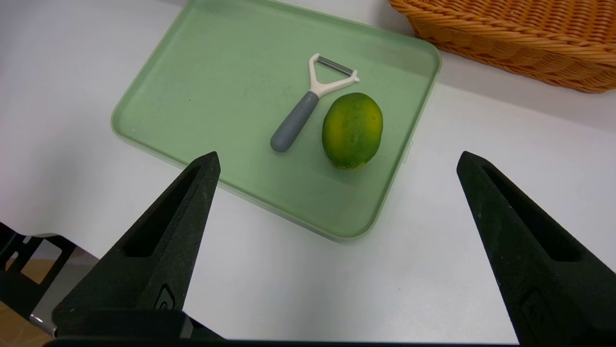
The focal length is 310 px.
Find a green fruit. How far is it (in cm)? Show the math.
Location: (353, 118)
Opposite edges: (352, 93), (352, 168)
Size in the image = 168 − 93 = 75 px
Actual size ≈ 7.8 cm
Depth = focal length × actual size ÷ size in the image = 310 × 7.8 ÷ 75 = 32.2 cm
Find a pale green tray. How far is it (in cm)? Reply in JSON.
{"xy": [217, 89], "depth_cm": 42.4}
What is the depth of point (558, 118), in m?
0.347
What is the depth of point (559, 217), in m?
0.315
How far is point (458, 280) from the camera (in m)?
0.310
